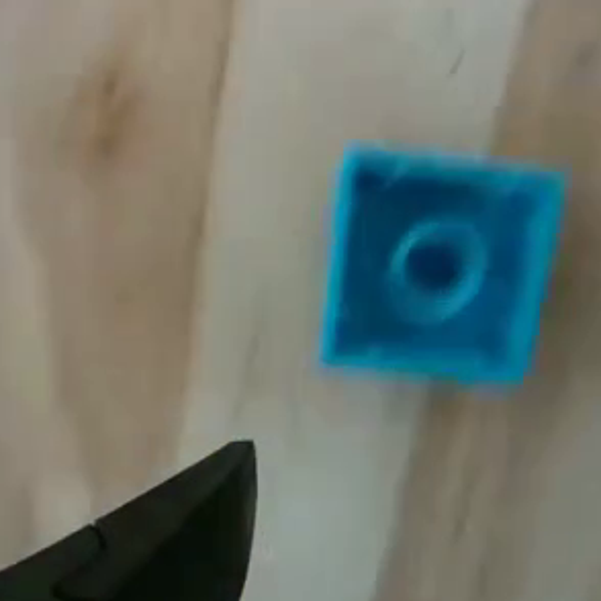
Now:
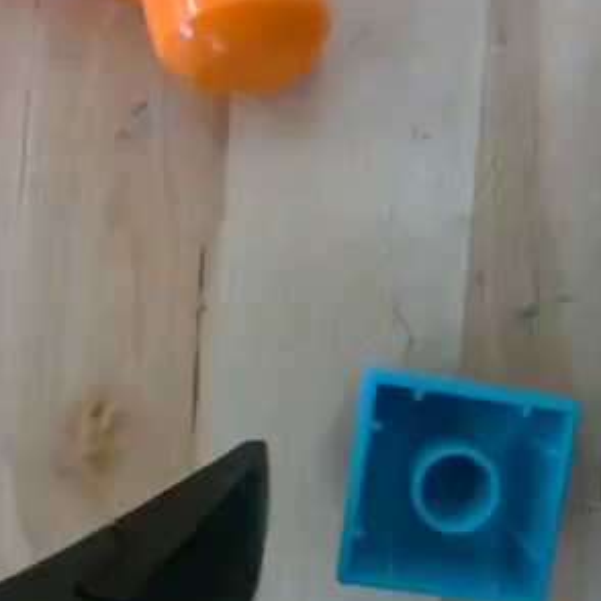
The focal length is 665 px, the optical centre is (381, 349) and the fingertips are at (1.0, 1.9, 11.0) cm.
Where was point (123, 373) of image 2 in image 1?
[142, 45]
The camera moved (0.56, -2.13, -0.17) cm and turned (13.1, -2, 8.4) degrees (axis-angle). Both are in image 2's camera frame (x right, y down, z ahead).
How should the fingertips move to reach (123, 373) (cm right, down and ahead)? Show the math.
In image 1: (142, 45)
Lens distortion: small
Without the rotation = (142, 45) rotated by (-13.1, 2, -8.4) degrees = (155, 249)
Disparity in y = 249 - 373 = -124 px
Pixels from centre = 249 - 349 = -100 px
Depth = (focal length * move down - pixels from centre * move ahead) / disparity = (665 * (-2.13) - (-100) * (-0.17)) / (-124) = (-1416.45 - 17) / (-124) = -1433.45 / (-124) = 11.6 cm
Right of the camera = (x - centre x) * depth / focal length = (123 - 381) * 11.6 / 665 = -4.5 cm
Down from the camera = (y - centre y) * depth / focal length = (373 - 349) * 11.6 / 665 = 0.4 cm
Offset = (right, down, depth) - fingertips = (-4.5, 0.4, 11.6) - (1.0, 1.9, 11.0) = (-5.5, -1.5, 0.6) cm
Would the fingertips close on that exact spot? no
